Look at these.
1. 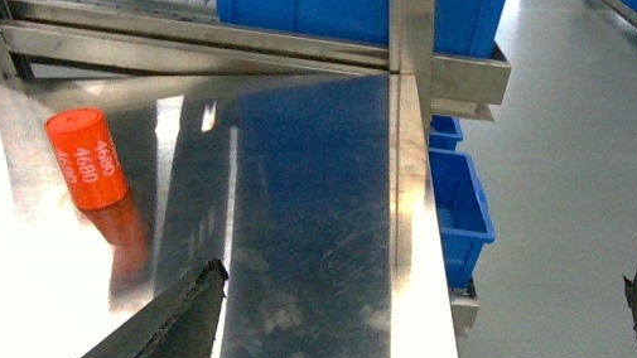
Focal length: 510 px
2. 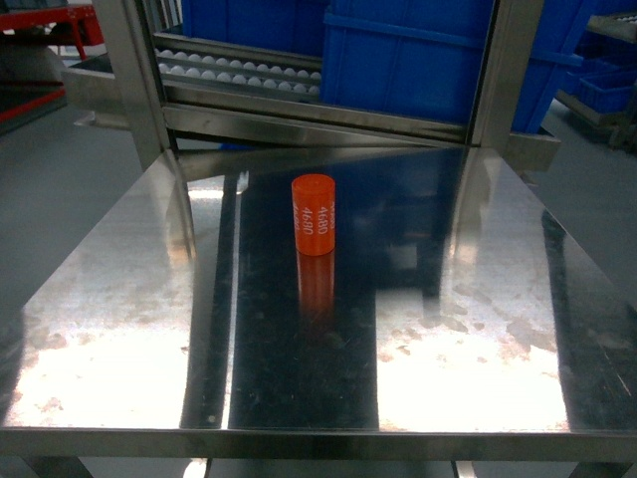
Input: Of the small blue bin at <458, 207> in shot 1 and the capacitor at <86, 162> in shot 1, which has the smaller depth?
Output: The capacitor
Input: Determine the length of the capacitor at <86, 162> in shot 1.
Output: Around 9.3 cm
